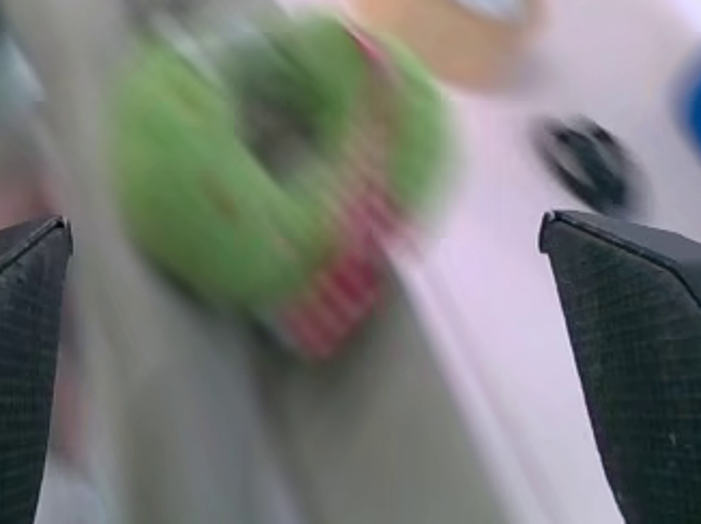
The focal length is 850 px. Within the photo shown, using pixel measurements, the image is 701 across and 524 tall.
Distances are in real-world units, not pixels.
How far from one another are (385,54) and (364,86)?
11 millimetres

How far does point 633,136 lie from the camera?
0.539 meters

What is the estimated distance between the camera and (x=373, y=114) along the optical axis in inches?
7.41

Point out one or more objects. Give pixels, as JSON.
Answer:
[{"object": "keychain", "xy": [267, 170]}]

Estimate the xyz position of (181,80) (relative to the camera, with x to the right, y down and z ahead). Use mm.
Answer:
(-34, -37, 168)

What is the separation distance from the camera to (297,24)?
7.34 inches

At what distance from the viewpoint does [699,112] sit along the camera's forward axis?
55.4 centimetres

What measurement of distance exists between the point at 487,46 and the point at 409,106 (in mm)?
287

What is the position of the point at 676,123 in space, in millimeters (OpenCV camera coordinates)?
(206, -90, 570)

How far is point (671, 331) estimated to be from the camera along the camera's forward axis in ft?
0.266

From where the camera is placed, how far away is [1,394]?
73 mm

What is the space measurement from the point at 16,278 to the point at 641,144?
19.95 inches

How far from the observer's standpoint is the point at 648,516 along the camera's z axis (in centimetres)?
8.6

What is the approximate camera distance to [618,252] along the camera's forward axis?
0.092m
